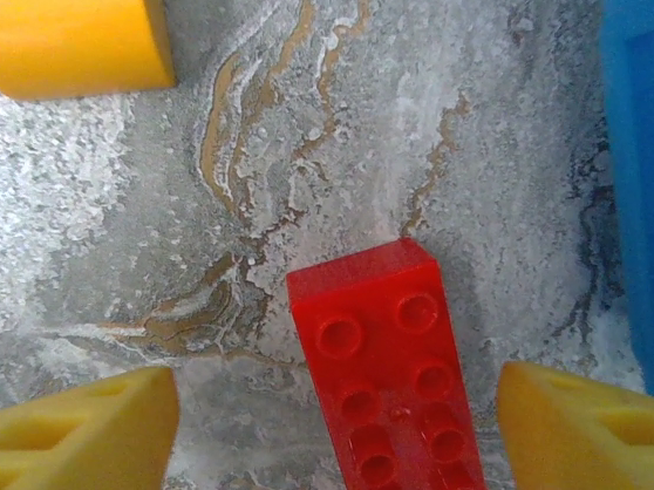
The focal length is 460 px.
Would a left-to-right scan of this photo reach the red brick at pixel 382,390 before the rounded orange brick at pixel 54,4? Answer in JSON. -> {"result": "no"}
If the frame were rotated by one half-turn, where would the rounded orange brick at pixel 54,4 sit relative to the red brick at pixel 382,390, left or right? Answer in JSON. -> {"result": "right"}
